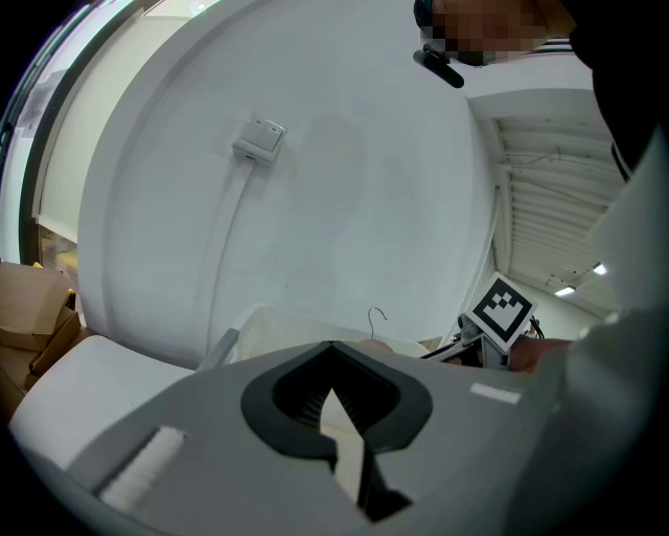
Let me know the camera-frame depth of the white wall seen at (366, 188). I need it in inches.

~16.4 in

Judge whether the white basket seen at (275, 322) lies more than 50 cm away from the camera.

no

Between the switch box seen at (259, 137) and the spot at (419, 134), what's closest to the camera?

the switch box seen at (259, 137)

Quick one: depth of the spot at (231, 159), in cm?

~25.2 cm

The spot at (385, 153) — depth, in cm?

~41.0 cm

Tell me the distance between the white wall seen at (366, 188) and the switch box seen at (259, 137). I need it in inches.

~11.7 in

